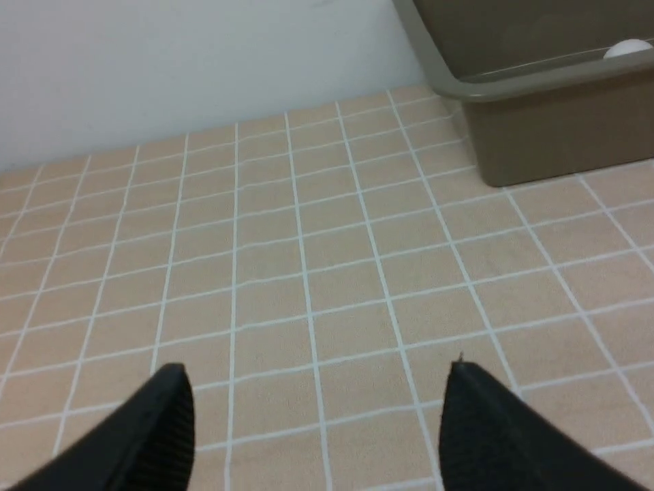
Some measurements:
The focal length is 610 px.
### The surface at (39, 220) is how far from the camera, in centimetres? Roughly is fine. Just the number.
51

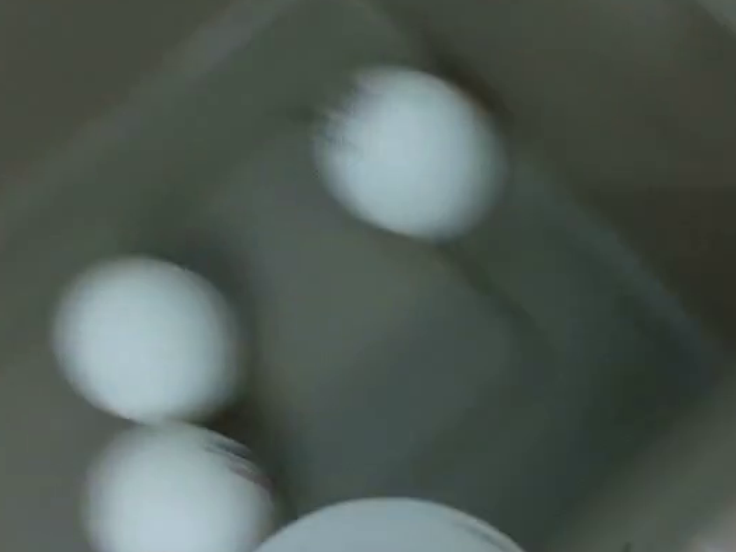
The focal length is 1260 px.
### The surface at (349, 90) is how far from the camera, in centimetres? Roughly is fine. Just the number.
36

